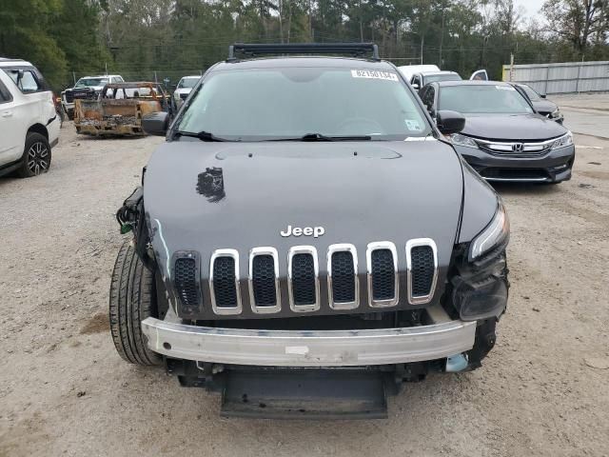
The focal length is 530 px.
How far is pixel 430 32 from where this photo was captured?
59469 mm

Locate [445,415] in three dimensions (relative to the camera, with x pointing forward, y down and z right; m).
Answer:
(2.76, 0.97, 0.74)

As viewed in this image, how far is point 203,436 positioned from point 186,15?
63.1 m

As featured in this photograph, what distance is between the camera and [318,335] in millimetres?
2156

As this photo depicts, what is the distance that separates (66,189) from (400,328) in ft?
23.9

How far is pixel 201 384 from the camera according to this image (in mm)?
2457

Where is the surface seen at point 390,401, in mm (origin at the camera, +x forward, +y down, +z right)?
(2873, 936, 467)

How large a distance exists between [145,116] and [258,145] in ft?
4.67

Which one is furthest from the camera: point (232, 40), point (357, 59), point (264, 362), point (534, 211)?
point (232, 40)

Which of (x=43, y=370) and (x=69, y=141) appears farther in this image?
(x=69, y=141)

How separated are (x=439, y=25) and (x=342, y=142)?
62.7 m

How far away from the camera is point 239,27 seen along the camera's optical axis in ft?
190

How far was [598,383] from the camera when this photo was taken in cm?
301

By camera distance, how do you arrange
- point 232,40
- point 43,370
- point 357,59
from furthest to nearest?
point 232,40, point 357,59, point 43,370

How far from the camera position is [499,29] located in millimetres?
58750

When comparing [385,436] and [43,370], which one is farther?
[43,370]

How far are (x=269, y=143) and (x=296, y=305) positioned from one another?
1285 millimetres

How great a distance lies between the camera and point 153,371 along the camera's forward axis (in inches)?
125

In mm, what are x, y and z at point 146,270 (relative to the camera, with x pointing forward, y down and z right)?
(2709, 216, -810)

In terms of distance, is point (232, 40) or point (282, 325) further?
point (232, 40)

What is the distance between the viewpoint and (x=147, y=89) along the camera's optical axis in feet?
53.1

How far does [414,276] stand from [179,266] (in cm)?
99

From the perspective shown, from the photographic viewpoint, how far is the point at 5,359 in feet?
11.0
